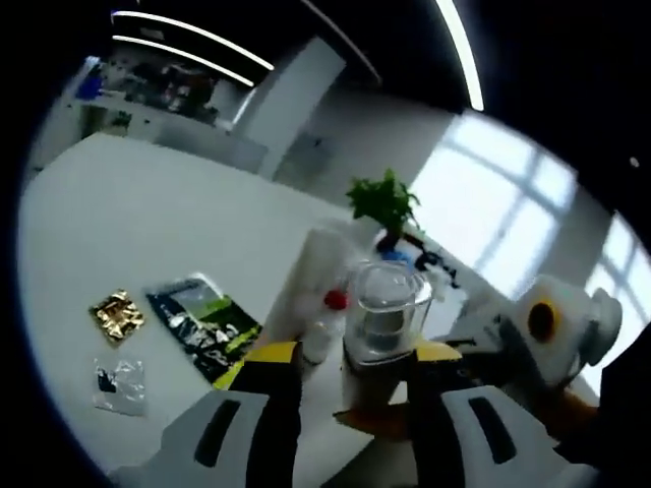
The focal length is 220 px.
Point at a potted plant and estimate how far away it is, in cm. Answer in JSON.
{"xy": [382, 200], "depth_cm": 97.2}
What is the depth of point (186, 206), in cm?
39.6
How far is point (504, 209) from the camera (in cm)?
183.4
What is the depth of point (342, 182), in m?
2.779
